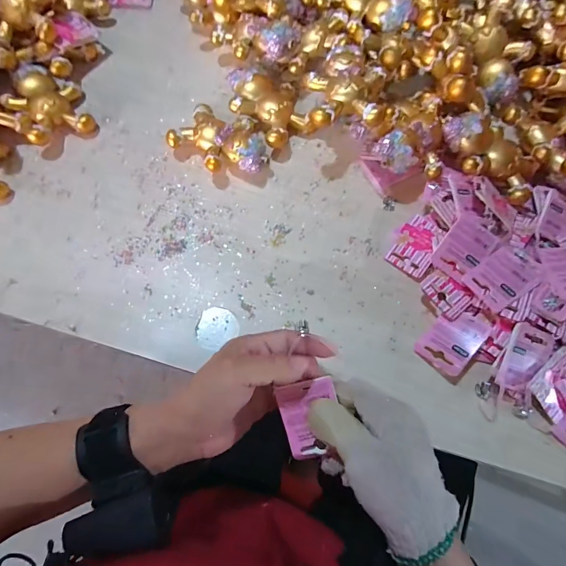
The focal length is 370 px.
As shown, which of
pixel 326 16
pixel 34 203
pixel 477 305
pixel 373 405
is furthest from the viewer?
pixel 326 16

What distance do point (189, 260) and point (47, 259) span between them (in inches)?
6.02

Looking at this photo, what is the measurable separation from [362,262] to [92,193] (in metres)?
0.315

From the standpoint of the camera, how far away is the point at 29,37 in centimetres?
46.5

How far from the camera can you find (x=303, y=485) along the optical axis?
527 millimetres

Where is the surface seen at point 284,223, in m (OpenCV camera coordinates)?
(0.002, -0.065, 0.411)

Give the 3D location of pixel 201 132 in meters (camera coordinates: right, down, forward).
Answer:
(-0.093, -0.170, 0.423)

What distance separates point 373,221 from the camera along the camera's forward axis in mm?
412

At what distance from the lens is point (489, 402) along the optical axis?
0.346 m

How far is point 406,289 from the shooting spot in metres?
0.389

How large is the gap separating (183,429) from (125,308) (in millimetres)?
175

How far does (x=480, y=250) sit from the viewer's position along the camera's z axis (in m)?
0.365

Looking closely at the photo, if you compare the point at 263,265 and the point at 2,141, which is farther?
the point at 2,141

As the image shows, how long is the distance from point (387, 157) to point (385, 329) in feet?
0.575

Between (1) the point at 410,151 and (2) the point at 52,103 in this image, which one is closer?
(1) the point at 410,151

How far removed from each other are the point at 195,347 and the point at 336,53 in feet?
1.137

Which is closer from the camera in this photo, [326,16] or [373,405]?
[373,405]

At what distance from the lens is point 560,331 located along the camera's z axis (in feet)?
1.145

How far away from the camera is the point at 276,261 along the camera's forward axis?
395 millimetres

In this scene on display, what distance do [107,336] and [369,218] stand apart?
0.304 metres

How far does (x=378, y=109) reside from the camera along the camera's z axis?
0.376 m

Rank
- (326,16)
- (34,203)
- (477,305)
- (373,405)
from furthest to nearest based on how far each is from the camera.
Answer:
(326,16) → (34,203) → (477,305) → (373,405)

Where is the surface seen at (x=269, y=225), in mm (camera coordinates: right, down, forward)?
(-15, -63, 410)
